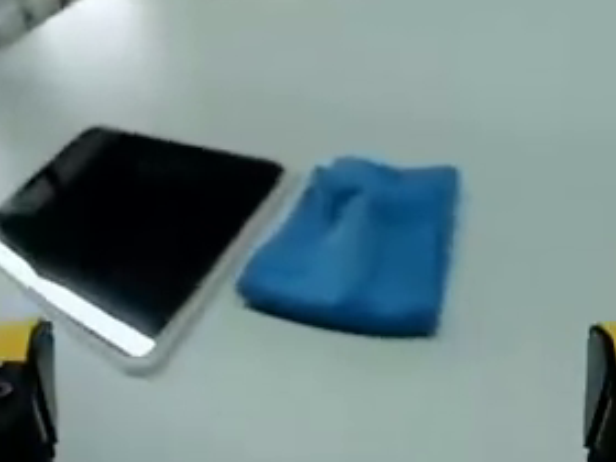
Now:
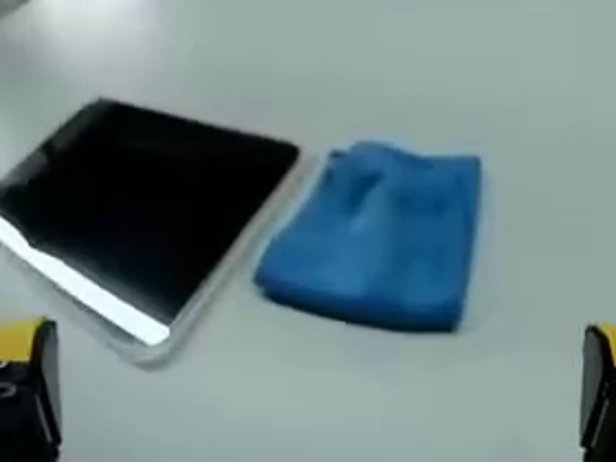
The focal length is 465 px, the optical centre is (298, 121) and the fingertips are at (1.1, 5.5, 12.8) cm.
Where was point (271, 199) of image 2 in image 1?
[256, 215]
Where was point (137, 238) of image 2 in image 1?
[129, 257]
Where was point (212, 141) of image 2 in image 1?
[201, 163]
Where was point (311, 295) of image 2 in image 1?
[292, 305]
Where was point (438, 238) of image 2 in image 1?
[415, 247]
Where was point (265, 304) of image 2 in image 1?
[249, 314]
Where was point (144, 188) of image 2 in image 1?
[137, 210]
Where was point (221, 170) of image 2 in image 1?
[207, 189]
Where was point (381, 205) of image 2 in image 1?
[359, 217]
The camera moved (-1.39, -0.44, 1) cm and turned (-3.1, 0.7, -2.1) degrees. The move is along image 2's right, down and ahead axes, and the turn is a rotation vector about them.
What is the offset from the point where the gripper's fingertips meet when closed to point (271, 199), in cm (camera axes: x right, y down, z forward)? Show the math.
Same point in image 1: (256, 215)
Lens distortion: small
Corrected for the turn = (256, 215) rotated by (3.1, -0.7, 2.1) degrees = (248, 187)
Disparity in x = 248 - 271 = -23 px
Pixels from centre = 248 - 298 = -50 px
Depth = (focal length * move right - pixels from centre * move ahead) / disparity = (465 * (-1.39) - (-50) * 1) / (-23) = (-646.35 - (-50)) / (-23) = -596.35 / (-23) = 25.9 cm
Right of the camera = (x - centre x) * depth / focal length = (271 - 298) * 25.9 / 465 = -1.5 cm
Down from the camera = (y - centre y) * depth / focal length = (199 - 121) * 25.9 / 465 = 4.3 cm
From the fingertips = (right, down, depth) - fingertips = (-1.5, 4.3, 25.9) - (1.1, 5.5, 12.8) = (-2.6, -1.2, 13.1) cm
Between the fingers? no
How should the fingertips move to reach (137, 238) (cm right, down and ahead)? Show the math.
Same point in image 1: (129, 257)
Lens distortion: too large to triangulate
Depth by eye: about 25.1 cm
Right of the camera: about -9.3 cm
Down from the camera: about 6.8 cm
From the fingertips = (right, down, depth) - fingertips = (-9.3, 6.8, 25.1) - (1.1, 5.5, 12.8) = (-10.4, 1.3, 12.3) cm
Between the fingers? no
